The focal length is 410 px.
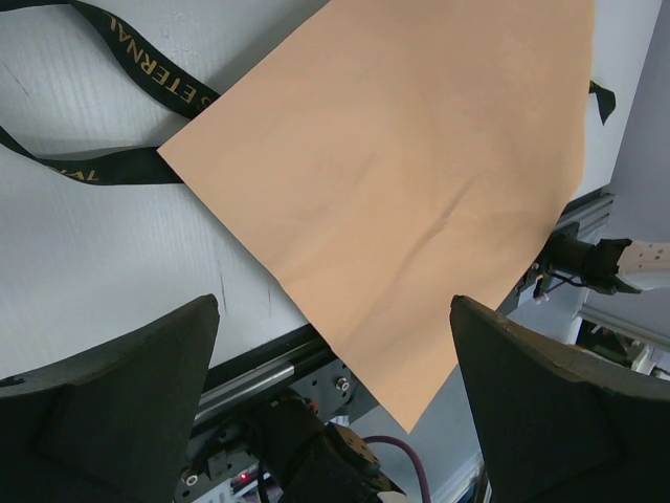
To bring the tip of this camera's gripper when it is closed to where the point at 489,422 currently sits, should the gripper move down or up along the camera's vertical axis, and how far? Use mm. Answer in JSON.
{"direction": "down", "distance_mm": 28}

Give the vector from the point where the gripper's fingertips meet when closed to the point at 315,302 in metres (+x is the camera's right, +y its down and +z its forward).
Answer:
(-0.017, 0.024, 0.226)

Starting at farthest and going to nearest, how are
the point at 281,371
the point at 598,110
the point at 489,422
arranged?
the point at 598,110, the point at 281,371, the point at 489,422

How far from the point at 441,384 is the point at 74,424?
60.0cm

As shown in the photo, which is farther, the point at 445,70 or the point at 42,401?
the point at 445,70

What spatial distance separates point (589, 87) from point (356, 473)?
2.119 feet

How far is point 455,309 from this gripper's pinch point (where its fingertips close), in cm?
4.3

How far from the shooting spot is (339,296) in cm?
39.7

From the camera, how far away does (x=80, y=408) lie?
0.071 meters

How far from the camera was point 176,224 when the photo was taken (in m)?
0.276

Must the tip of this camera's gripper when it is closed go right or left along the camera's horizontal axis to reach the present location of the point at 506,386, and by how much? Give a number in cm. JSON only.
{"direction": "right", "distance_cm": 4.3}

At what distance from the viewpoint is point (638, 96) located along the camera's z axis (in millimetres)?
841

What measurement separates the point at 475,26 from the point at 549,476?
433 millimetres

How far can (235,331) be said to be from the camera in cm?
33.8

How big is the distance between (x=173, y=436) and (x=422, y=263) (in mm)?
402

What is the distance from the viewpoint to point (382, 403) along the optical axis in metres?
0.515

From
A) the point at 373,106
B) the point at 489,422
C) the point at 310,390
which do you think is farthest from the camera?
the point at 310,390

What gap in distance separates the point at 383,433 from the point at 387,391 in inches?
3.28

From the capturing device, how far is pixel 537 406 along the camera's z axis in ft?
0.281

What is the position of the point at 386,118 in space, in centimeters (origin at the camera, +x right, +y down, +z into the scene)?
(4.4, -12.0, 36.5)

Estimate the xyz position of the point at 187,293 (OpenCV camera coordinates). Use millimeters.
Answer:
(-107, 27, 299)

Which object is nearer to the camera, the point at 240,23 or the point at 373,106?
the point at 240,23

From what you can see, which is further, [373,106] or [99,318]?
[373,106]

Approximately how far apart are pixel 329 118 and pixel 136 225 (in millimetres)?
159

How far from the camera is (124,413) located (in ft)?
0.281

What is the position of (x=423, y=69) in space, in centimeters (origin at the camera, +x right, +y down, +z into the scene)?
(7.9, -16.9, 37.7)

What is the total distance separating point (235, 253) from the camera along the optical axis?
0.314 m
